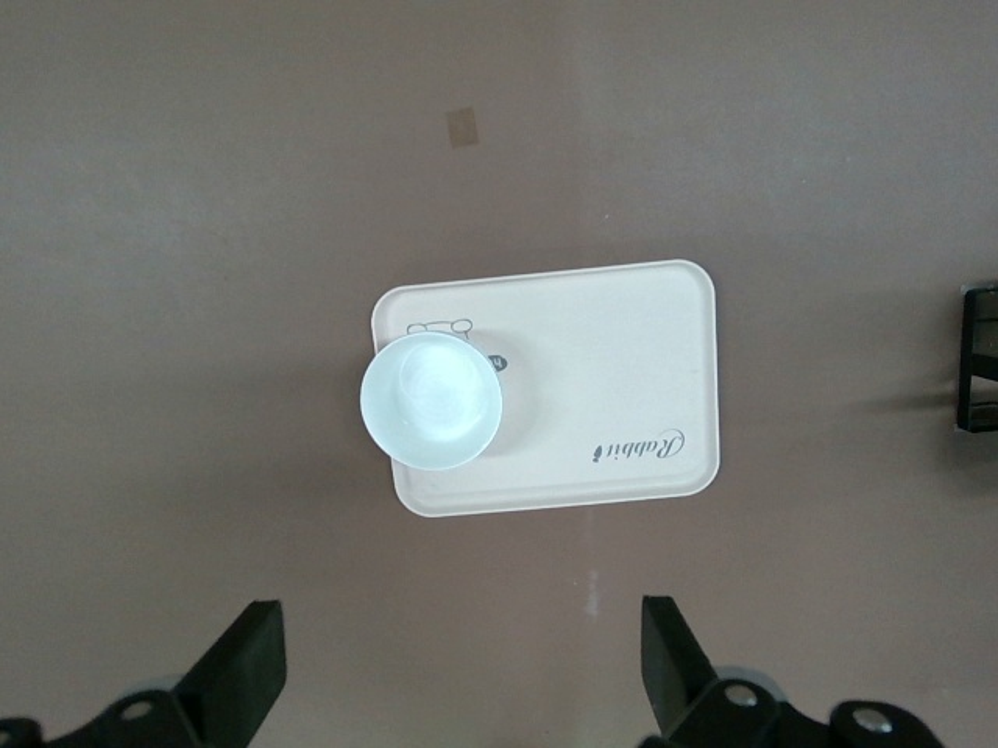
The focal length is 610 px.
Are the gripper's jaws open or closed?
Wide open
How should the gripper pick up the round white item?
Grip it gently by its sides or rim and lift it straight up so it doesn't tip.
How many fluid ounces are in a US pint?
There are 16 US fluid ounces in a US pint.
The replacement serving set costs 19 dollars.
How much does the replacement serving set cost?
The replacement serving set costs 19 dollars.
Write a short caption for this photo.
Robot gripper above a table with white tableware
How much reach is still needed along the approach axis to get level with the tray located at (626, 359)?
The tray located at (626, 359) is 394mm ahead.
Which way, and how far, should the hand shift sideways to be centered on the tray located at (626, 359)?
Estimate: 121mm right.
